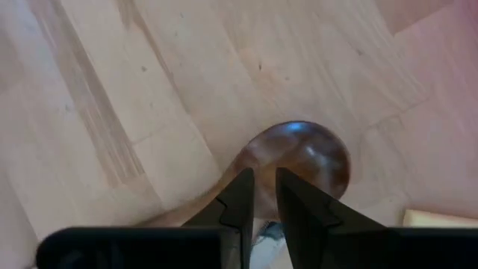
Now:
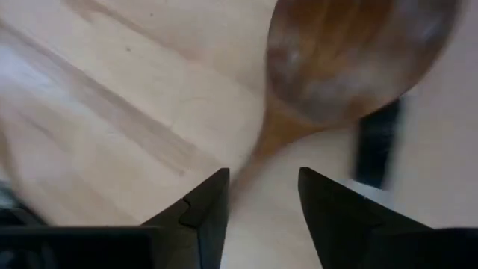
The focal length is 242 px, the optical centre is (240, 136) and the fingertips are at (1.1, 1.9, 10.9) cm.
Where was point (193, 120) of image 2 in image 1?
[157, 152]
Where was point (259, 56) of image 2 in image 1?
[236, 146]
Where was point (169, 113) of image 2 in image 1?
[140, 133]
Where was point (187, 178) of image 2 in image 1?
[116, 191]
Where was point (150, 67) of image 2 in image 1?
[152, 95]
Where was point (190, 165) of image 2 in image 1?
[127, 182]
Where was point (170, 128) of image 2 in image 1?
[132, 144]
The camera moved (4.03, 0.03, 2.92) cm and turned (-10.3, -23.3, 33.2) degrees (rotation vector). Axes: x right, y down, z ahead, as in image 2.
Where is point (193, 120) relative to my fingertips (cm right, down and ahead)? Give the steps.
Match in image 1: (157, 152)
Lens distortion: small
With the camera's turn undone = (157, 152) rotated by (10.3, 23.3, -33.2) degrees = (263, 124)
Parallax in x = 263 - 193 = 70 px
Pixels from centre = 263 - 240 = 23 px
Depth = (focal length * move right - pixels from centre * move ahead) / parallax = (242 * 4.03 - 23 * 2.92) / 70 = (975.26 - 67.16) / 70 = 908.1 / 70 = 13.0 cm
Right of the camera = (x - centre x) * depth / focal length = (193 - 240) * 13.0 / 242 = -2.5 cm
Down from the camera = (y - centre y) * depth / focal length = (120 - 136) * 13.0 / 242 = -0.9 cm
From the fingertips = (right, down, depth) - fingertips = (-2.5, -0.9, 13.0) - (1.1, 1.9, 10.9) = (-3.6, -2.8, 2.1) cm
If I closed now, would that point be between the fingertips? no
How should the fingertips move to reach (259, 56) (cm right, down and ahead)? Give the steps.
Match in image 1: (236, 146)
Lens distortion: small
With the camera's turn undone = (236, 146) rotated by (10.3, 23.3, -33.2) degrees = (328, 74)
Parallax in x = 328 - 259 = 69 px
Pixels from centre = 328 - 240 = 88 px
Depth = (focal length * move right - pixels from centre * move ahead) / parallax = (242 * 4.03 - 88 * 2.92) / 69 = (975.26 - 256.96) / 69 = 718.3 / 69 = 10.4 cm
Right of the camera = (x - centre x) * depth / focal length = (259 - 240) * 10.4 / 242 = 0.8 cm
Down from the camera = (y - centre y) * depth / focal length = (56 - 136) * 10.4 / 242 = -3.4 cm
From the fingertips = (right, down, depth) - fingertips = (0.8, -3.4, 10.4) - (1.1, 1.9, 10.9) = (-0.3, -5.3, -0.5) cm
If I closed now, would that point be between the fingertips? no
